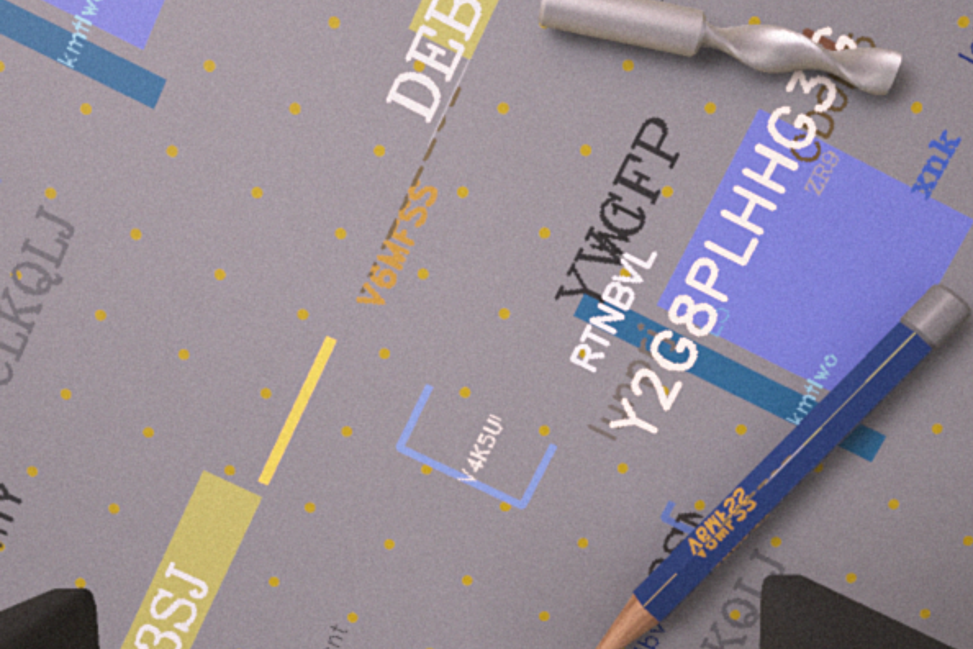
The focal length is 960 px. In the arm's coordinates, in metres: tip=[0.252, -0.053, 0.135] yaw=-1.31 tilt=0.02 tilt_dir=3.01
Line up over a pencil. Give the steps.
Pencil: pixel (788, 464)
Spot straight below the gripper: (468, 434)
Offset right in the picture ≈ 0.069 m
Offset up in the picture ≈ -0.005 m
Picture right, in the arm's axes = (cos(yaw), sin(yaw)) = (cos(-1.31), sin(-1.31)) = (0.258, -0.966)
Picture up, in the arm's axes = (-sin(yaw), cos(yaw)) = (0.966, 0.258)
Move = offset right × picture right + offset up × picture up = 0.069 × (0.258, -0.966) + (-0.005) × (0.966, 0.258) = (0.013, -0.068) m
Target = tip + move = (0.252, -0.053) + (0.013, -0.068) = (0.265, -0.121) m
Distance to move = √(0.013² + (-0.068)²) = 0.069 m
Lined up before the move (within 0.02 m)? 0.069 ≥ 0.02, so no
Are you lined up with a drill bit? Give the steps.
Drill bit: pixel (698, 33)
Spot straight below the gripper: (468, 434)
Offset right in the picture ≈ 0.049 m
Offset up in the picture ≈ 0.085 m
Picture right, in the arm's axes = (cos(yaw), sin(yaw)) = (cos(-1.31), sin(-1.31)) = (0.258, -0.966)
Picture up, in the arm's axes = (-sin(yaw), cos(yaw)) = (0.966, 0.258)
Move = offset right × picture right + offset up × picture up = 0.049 × (0.258, -0.966) + 0.085 × (0.966, 0.258) = (0.095, -0.025) m
Target = tip + move = (0.252, -0.053) + (0.095, -0.025) = (0.347, -0.078) m
Distance to move = √(0.095² + (-0.025)²) = 0.098 m
Lined up (within 0.02 m)? 0.098 ≥ 0.02, so no
